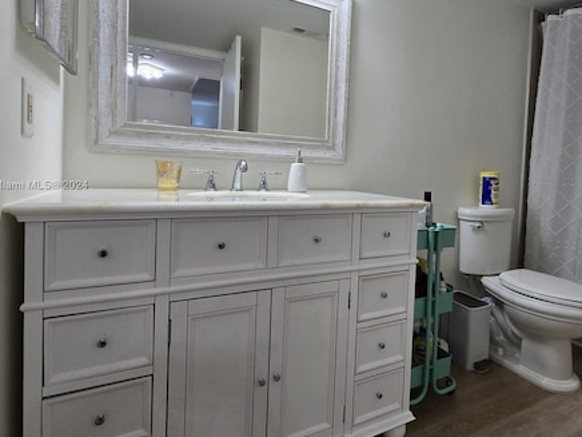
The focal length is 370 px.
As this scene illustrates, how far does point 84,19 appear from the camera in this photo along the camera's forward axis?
4.28 feet

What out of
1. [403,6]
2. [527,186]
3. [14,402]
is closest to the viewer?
[14,402]

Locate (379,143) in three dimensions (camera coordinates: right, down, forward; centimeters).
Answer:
(46, -39, 183)

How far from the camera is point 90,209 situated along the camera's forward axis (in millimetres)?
917

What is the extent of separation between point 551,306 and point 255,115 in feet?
5.30

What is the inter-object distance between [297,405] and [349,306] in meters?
0.35

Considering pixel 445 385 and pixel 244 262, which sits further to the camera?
pixel 445 385

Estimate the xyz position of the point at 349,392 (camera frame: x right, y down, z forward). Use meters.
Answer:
(0.21, 0.60, 1.33)

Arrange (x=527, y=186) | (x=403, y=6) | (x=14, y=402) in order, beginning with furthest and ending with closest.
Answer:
(x=527, y=186) > (x=403, y=6) > (x=14, y=402)

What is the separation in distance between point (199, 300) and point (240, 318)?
138mm

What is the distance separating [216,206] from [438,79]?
1.54 m

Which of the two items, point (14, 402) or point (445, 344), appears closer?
point (14, 402)

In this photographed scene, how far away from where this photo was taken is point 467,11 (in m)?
1.93

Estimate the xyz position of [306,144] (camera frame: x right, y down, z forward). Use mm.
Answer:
(80, -340, 1666)

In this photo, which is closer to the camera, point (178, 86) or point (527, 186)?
point (178, 86)

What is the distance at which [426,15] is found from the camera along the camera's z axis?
182 centimetres

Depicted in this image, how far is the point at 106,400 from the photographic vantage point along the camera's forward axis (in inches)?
40.8

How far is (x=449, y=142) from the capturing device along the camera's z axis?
2.01 meters

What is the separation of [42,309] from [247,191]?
2.56 feet

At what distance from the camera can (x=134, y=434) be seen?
3.53 ft

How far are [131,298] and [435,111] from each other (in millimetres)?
1713

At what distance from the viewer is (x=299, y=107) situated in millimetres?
1640

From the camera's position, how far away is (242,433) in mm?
1199
